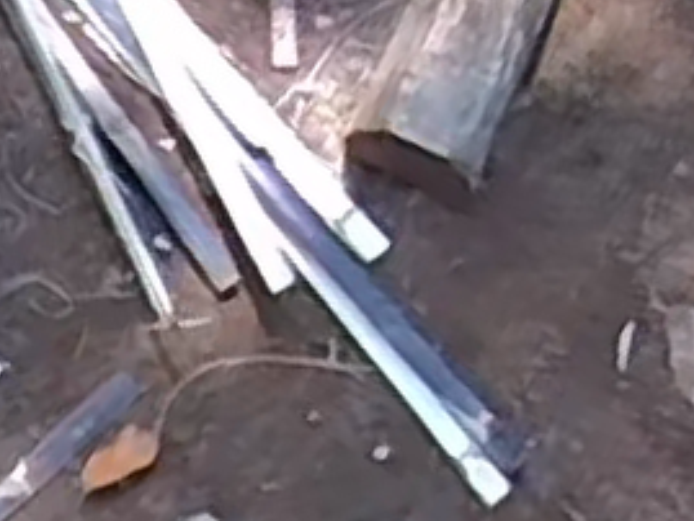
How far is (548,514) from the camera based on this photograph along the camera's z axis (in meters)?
1.52

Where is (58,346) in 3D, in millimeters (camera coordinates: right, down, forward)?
(-278, 83, 1557)

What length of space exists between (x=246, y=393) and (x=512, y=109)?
0.38 meters

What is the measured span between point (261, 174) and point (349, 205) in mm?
93

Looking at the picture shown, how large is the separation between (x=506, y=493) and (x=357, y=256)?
267 millimetres

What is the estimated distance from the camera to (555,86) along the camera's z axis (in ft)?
5.41

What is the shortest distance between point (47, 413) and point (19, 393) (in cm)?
3.4

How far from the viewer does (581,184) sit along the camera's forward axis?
1.63 m

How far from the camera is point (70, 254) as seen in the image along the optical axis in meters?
1.58

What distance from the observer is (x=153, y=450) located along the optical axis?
5.036ft

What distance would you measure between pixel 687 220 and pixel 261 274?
1.360 ft

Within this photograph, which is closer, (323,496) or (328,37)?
(323,496)

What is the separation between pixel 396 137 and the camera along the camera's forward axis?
1.57 m

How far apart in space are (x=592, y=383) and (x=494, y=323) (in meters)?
0.11

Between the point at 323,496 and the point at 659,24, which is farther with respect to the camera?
the point at 659,24

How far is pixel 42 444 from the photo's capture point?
152.9cm

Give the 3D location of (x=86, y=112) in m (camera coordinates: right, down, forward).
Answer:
(-0.260, -0.148, 1.617)

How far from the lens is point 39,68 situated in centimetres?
165.2

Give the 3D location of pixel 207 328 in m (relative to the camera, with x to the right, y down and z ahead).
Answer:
(-0.133, 0.066, 1.563)

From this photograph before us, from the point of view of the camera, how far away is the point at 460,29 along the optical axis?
1583 millimetres
